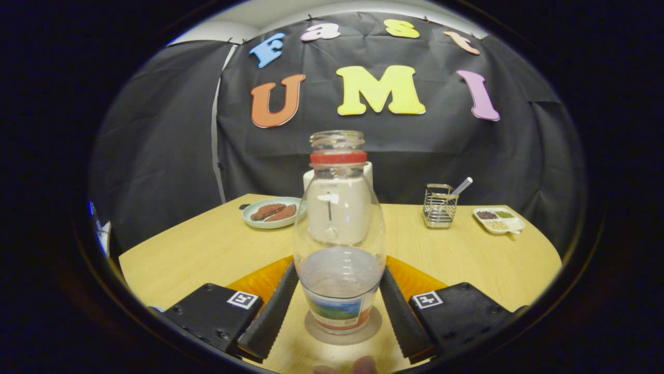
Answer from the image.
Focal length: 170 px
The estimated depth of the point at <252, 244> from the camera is 34.0 centimeters.
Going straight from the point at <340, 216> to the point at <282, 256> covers 26.2 centimeters.
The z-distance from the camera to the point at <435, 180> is 53.5 centimeters.
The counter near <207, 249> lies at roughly 30.8 centimeters from the camera.
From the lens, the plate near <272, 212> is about 49.6 centimeters away.
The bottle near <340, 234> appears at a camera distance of 9.5 centimeters.
